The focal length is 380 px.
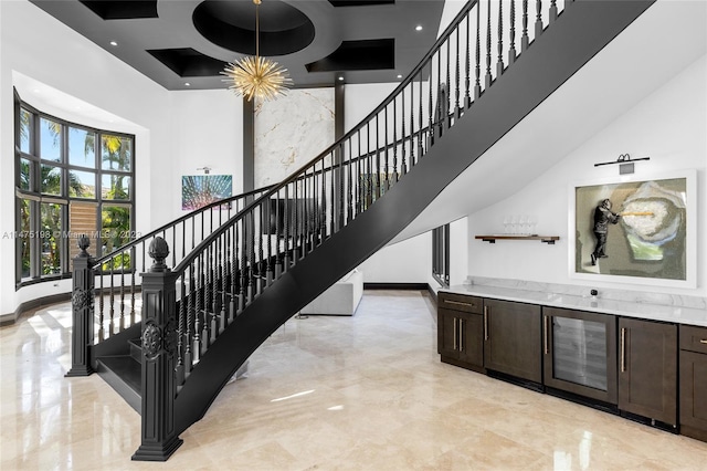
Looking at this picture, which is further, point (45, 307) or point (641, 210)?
point (45, 307)

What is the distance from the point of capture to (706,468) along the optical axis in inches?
97.3

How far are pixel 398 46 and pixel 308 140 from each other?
3111 mm

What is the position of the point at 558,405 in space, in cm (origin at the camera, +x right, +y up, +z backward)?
(182, -151, -339)

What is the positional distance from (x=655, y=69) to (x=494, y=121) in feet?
4.62

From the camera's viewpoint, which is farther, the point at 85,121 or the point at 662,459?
the point at 85,121

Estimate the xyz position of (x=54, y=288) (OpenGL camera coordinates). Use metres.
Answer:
(-6.45, -1.13, -8.23)

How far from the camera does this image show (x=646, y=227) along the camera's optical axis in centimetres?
345

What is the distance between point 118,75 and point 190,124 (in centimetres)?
190

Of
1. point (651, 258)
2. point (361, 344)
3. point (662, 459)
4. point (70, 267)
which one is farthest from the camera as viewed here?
point (70, 267)

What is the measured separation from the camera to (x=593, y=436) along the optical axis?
112 inches

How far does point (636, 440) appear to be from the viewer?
2.79 meters

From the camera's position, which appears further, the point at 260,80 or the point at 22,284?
the point at 22,284

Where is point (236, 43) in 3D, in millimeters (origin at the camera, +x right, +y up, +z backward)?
(-2318, 3811, -7590)

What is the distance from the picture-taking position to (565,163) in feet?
13.4

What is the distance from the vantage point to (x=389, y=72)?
29.5 ft

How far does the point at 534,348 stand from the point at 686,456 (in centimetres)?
128

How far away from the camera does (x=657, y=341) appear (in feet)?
9.64

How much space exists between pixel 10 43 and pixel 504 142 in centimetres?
786

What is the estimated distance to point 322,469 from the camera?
244 centimetres

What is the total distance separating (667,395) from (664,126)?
88.1 inches

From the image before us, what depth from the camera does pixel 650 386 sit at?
9.77ft

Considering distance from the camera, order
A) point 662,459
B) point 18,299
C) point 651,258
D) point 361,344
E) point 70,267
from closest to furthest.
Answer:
point 662,459
point 651,258
point 361,344
point 18,299
point 70,267
